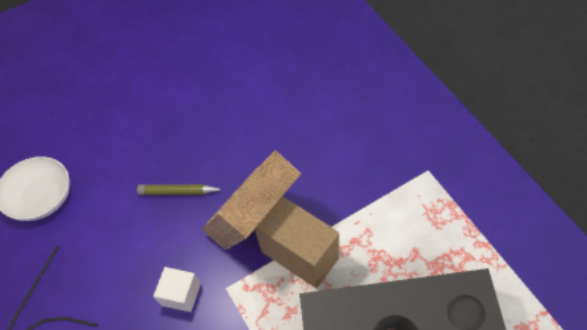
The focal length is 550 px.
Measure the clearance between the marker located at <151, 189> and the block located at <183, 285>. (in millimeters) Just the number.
114
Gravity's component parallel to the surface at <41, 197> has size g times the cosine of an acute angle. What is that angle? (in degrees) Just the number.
90
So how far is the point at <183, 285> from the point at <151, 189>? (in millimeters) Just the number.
157
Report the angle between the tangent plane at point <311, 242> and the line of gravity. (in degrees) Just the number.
90
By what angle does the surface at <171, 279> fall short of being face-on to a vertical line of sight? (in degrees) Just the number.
0
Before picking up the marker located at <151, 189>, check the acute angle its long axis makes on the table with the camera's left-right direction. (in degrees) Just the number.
2
